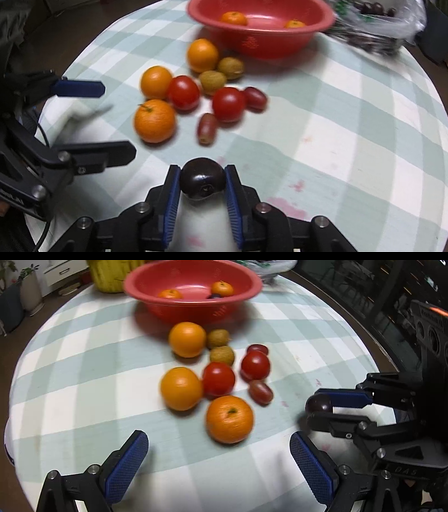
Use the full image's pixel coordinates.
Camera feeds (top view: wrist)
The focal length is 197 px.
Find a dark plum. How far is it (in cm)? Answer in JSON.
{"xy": [202, 179], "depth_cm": 10.7}
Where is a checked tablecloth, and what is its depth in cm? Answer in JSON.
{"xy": [345, 123], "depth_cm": 15.5}
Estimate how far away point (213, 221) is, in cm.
12.7
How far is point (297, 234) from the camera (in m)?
0.063
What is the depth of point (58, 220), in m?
0.135
